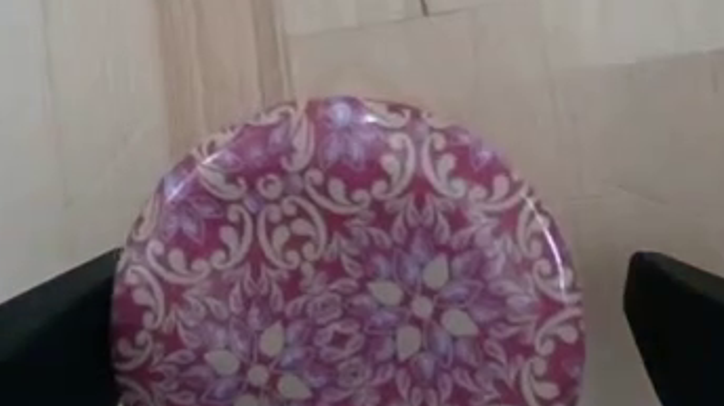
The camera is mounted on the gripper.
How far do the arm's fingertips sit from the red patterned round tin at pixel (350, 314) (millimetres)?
27 mm

